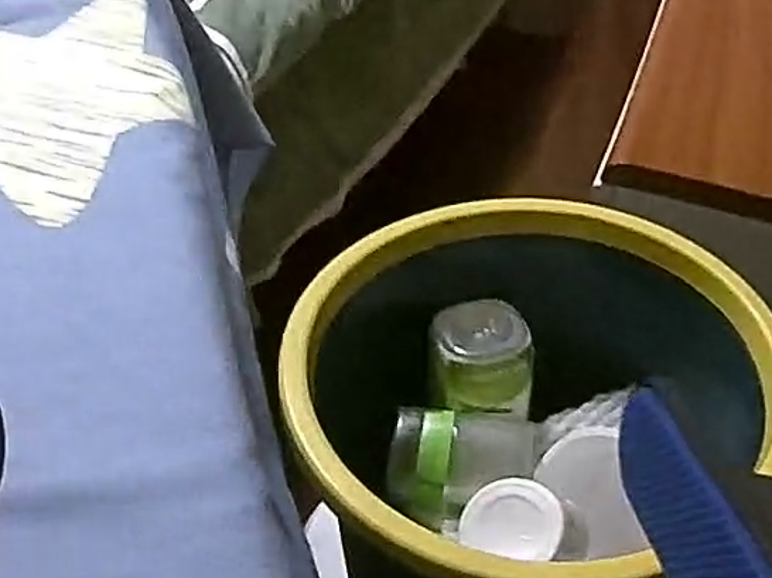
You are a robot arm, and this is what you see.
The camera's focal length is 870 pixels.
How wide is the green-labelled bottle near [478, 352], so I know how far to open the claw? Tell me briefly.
Probably around 2.1 inches.
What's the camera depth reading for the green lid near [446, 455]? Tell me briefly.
Estimated at 16.1 inches.
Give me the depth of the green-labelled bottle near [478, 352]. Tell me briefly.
Looks like 17.3 inches.
